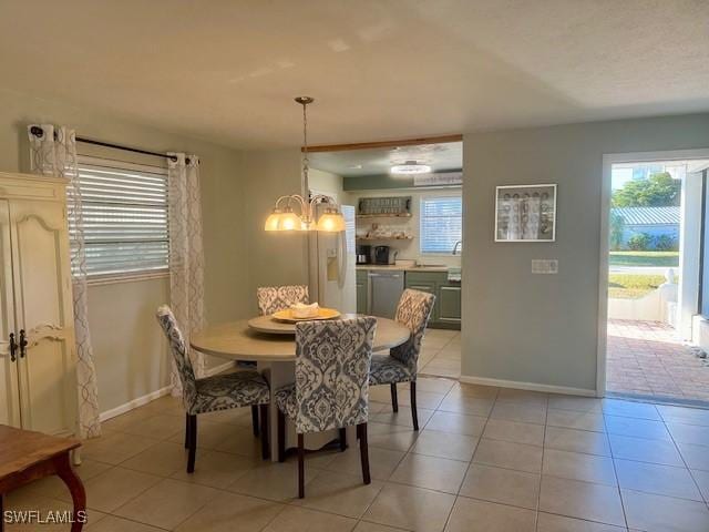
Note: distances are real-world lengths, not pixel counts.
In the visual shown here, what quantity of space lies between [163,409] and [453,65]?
3356 millimetres

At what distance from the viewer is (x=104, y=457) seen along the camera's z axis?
307 centimetres

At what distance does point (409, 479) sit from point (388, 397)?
136cm

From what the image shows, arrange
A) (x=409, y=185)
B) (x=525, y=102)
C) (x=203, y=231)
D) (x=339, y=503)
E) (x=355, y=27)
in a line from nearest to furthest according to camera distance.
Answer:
1. (x=355, y=27)
2. (x=339, y=503)
3. (x=525, y=102)
4. (x=203, y=231)
5. (x=409, y=185)

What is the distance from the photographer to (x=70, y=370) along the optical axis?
9.46 ft

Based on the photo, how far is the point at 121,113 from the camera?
139 inches

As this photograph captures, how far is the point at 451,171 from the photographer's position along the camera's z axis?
693 cm

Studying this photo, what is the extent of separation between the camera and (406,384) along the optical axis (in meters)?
4.48

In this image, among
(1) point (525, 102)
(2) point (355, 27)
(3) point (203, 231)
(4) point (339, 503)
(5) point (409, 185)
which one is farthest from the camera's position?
(5) point (409, 185)

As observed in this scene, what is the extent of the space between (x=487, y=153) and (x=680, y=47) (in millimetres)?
1990

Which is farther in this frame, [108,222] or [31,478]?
[108,222]

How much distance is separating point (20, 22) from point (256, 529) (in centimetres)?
250

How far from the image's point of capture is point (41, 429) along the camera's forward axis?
273 centimetres

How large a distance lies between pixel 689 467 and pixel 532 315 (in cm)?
163

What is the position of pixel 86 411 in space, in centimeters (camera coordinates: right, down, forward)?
(-187, 102, 334)

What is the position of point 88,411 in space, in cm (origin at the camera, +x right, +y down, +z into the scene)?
(-187, 102, 335)

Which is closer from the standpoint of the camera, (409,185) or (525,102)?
(525,102)

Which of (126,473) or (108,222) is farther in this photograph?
(108,222)

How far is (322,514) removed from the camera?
2.40 meters

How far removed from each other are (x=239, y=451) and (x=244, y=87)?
2.32m

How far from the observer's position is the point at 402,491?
8.55ft

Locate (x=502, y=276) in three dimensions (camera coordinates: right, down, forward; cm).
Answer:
(133, 9, 430)

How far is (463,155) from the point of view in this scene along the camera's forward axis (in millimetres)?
4340
